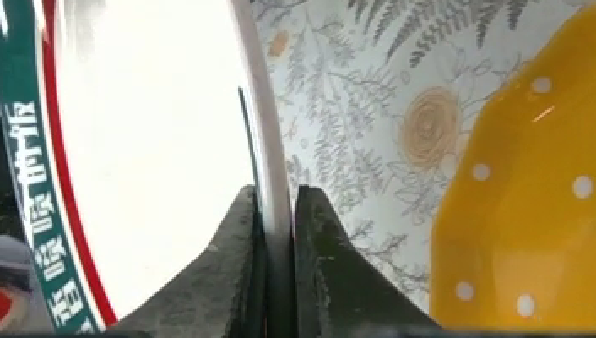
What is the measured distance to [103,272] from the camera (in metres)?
0.256

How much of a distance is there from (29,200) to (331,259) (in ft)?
0.686

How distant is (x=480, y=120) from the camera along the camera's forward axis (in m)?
0.285

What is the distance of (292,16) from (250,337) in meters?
0.427

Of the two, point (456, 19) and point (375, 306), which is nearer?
point (375, 306)

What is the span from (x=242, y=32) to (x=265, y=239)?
32mm

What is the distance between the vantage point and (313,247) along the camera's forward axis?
104 mm

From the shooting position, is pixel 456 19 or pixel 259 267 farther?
pixel 456 19

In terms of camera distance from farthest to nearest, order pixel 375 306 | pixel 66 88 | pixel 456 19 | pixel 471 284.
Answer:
pixel 456 19
pixel 471 284
pixel 66 88
pixel 375 306

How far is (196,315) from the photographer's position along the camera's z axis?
81mm

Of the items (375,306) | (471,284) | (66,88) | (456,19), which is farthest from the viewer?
(456,19)

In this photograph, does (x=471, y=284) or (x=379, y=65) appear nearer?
(x=471, y=284)

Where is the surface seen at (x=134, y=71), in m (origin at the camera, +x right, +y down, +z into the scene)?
(-0.048, -0.028, 0.210)

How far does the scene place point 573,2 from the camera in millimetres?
290

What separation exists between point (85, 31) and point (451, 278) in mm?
165

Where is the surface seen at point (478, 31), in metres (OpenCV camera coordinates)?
(0.083, -0.064, 0.333)

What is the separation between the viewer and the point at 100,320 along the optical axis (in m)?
0.261

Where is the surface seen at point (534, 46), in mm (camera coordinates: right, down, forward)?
(99, -52, 304)

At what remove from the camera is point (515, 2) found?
317mm

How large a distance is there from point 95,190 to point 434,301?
5.36 inches

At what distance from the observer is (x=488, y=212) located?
0.946 feet

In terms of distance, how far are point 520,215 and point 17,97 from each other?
0.195 metres

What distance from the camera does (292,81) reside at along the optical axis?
0.464 meters
